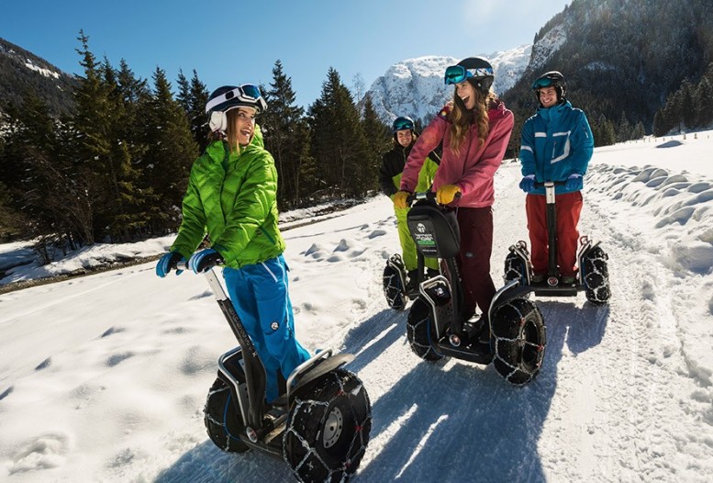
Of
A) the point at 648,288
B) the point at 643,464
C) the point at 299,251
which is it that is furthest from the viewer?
the point at 299,251

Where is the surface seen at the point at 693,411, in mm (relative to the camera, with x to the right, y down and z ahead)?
(2054, 1038, 2393)

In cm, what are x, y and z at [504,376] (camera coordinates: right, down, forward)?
(113, 104, 301)

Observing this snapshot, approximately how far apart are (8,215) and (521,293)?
94.5ft

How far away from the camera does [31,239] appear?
876 inches

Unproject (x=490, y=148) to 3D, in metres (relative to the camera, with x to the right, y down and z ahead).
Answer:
(1.11, -0.77, 3.24)

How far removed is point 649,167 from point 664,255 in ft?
29.0

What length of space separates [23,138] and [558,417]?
4030 centimetres

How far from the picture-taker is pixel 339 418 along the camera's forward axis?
245cm

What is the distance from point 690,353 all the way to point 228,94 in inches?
145

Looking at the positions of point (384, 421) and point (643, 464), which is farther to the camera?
point (384, 421)

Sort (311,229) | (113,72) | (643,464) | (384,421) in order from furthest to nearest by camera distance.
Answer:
(113,72)
(311,229)
(384,421)
(643,464)

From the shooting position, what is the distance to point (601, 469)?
216cm

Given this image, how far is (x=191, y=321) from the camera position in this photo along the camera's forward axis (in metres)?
5.03

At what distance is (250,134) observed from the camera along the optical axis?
255cm

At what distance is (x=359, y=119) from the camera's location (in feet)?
132

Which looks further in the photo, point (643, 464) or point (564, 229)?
point (564, 229)

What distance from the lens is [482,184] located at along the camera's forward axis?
10.3 ft

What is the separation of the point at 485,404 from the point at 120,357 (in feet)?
12.4

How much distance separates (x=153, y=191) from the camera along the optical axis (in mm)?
27453

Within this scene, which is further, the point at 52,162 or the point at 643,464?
the point at 52,162

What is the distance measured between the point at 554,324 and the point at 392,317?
183 centimetres

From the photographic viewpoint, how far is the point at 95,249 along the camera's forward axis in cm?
2119
